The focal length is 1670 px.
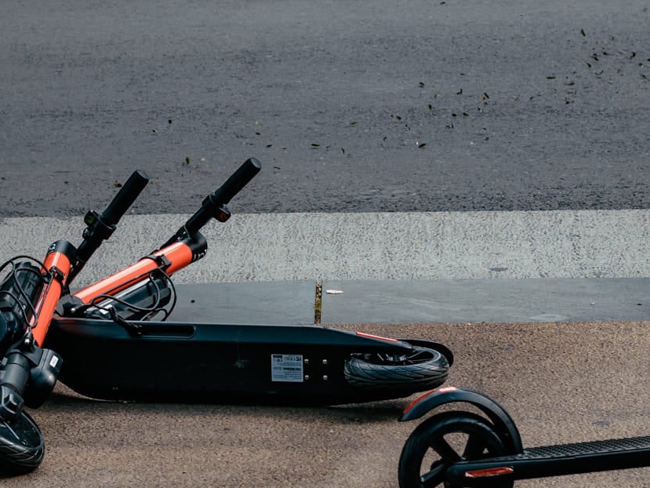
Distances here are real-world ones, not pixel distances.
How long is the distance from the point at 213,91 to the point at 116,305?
3.47m

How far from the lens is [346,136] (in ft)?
24.1

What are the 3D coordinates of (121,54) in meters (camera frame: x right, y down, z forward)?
(-1.07, -0.99, 8.70)

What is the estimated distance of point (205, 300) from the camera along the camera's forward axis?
548 centimetres

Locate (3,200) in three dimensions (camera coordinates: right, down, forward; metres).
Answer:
(-1.28, -0.17, 6.58)

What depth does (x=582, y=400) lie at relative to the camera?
15.1ft

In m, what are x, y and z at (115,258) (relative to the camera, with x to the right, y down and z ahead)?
(-0.74, 0.05, 5.92)

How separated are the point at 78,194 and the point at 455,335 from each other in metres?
2.10

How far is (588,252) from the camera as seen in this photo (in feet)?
19.4

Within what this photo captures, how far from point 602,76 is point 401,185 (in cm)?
187

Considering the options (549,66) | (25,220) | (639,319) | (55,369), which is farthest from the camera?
(549,66)

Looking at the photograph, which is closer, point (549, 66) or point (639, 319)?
point (639, 319)

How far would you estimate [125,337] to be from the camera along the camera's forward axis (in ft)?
14.8

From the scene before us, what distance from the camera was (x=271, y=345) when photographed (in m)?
4.43

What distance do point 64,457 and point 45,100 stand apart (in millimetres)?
3907

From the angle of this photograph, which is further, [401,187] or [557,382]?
[401,187]

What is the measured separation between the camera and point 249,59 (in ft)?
28.2

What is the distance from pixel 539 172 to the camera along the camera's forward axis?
6.82 metres

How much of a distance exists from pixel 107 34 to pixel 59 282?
4.79 m

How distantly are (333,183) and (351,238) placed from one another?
2.34 feet

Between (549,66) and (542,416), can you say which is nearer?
(542,416)

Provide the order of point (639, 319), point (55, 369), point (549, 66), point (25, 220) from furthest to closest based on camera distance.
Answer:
point (549, 66) > point (25, 220) > point (639, 319) > point (55, 369)

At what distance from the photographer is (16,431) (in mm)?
4087
